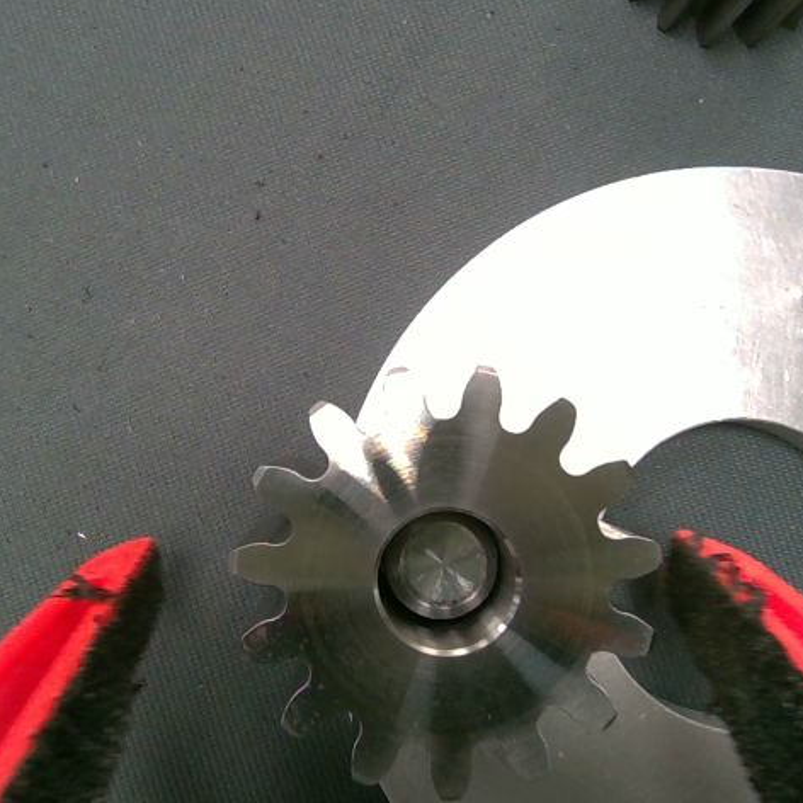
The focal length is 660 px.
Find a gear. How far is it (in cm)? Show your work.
Pixel: (448, 565)
Endpoints: (277, 657), (602, 509)
Apparent span = sqrt((602 - 277)**2 + (657 - 509)**2) = 357 px
Physical span ~ 4.5 cm
Depth = focal length * physical span / apparent span = 660 * 4.5 / 357 = 8.3 cm
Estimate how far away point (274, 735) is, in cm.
10.8
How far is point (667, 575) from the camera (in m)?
0.098
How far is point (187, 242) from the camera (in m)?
0.113
